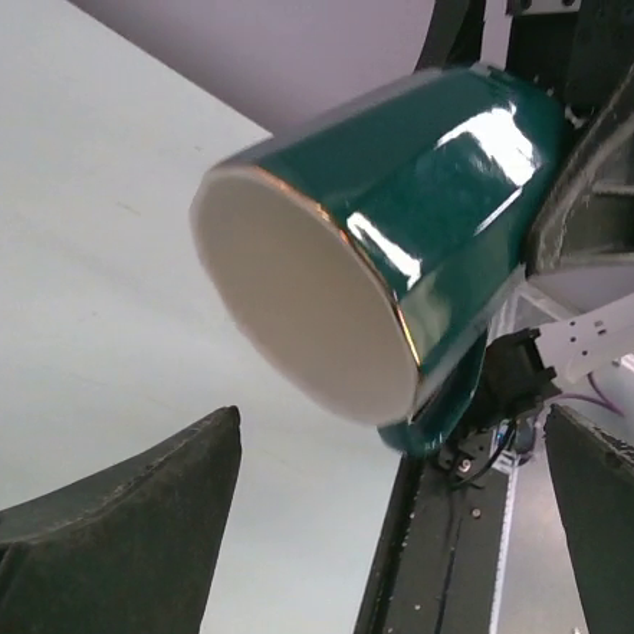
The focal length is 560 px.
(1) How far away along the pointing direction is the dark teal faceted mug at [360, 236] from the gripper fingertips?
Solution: Along the gripper's pointing direction, the dark teal faceted mug at [360, 236] lies ahead of the fingertips by 16 mm.
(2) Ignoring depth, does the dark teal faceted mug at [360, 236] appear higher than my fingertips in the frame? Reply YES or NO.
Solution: YES.
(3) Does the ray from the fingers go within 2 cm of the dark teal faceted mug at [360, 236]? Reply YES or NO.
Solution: NO.
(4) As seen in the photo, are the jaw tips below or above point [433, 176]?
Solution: The jaw tips appear below point [433, 176] in the photo.
